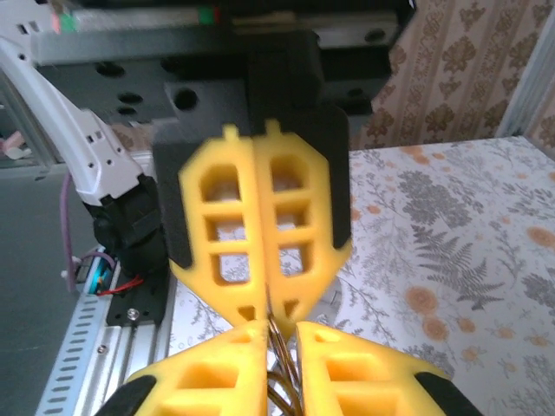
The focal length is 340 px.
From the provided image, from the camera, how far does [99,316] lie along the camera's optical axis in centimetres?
43.5

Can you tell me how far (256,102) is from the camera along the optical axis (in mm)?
86

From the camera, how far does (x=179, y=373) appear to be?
0.212 ft

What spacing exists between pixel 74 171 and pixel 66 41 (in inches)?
12.88

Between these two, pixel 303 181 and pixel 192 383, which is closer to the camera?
pixel 192 383

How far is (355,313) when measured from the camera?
42.7cm

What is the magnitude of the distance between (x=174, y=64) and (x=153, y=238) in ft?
1.256

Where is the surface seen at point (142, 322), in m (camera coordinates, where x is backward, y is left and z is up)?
(-0.421, 0.172, -0.144)

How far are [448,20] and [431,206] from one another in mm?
354

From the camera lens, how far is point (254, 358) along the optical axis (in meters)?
0.070

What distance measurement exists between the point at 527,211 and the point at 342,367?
2.045 feet

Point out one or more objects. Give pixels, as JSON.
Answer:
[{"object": "keyring", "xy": [283, 348]}]

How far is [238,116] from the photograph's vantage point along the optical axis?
0.087 m

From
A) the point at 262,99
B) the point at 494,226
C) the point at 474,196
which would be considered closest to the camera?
the point at 262,99

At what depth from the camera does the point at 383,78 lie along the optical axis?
0.115m

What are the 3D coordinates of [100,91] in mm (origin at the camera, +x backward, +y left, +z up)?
(-93, 50, 32)

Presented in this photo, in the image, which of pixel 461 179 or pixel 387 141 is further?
pixel 387 141

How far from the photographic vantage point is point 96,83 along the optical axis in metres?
0.089
